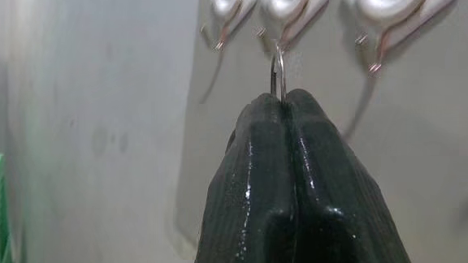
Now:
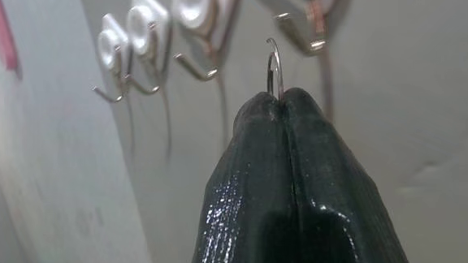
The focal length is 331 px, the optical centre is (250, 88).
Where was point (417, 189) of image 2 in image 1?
out of view
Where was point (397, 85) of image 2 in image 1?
out of view
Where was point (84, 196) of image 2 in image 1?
[112, 117]
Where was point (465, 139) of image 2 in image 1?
out of view
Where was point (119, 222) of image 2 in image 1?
[148, 157]
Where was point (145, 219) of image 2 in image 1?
[186, 167]
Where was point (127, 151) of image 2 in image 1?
[194, 96]
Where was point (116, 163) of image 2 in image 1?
[173, 102]
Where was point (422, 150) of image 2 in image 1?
out of view
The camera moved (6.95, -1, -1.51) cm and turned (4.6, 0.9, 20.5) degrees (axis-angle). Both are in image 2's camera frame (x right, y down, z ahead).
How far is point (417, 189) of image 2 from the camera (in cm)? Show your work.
In image 1: out of view, so can't triangulate
Depth by eye ≈ 11.0 cm
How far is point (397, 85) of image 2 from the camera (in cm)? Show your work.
In image 1: out of view, so can't triangulate
Depth by eye ≈ 10.6 cm
